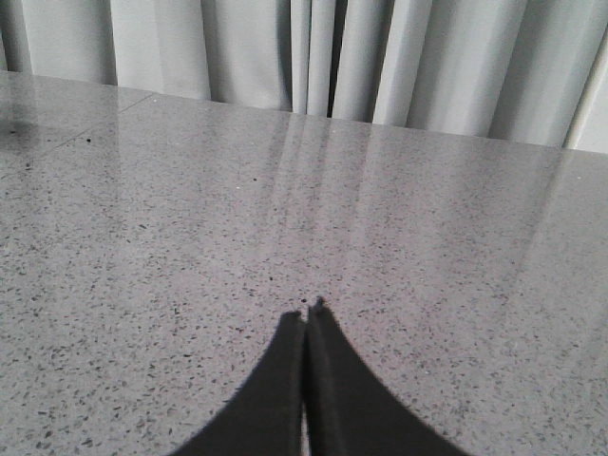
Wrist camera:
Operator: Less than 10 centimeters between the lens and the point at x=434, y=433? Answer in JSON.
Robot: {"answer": true}
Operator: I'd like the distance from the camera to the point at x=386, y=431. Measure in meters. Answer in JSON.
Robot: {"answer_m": 0.065}
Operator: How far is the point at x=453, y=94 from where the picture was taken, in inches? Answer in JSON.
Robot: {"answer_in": 25.7}
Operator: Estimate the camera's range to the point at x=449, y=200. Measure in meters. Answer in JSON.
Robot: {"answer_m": 0.422}
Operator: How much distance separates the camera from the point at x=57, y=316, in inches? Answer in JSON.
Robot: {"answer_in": 9.0}
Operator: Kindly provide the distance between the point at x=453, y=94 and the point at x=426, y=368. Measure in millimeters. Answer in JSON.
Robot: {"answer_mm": 512}
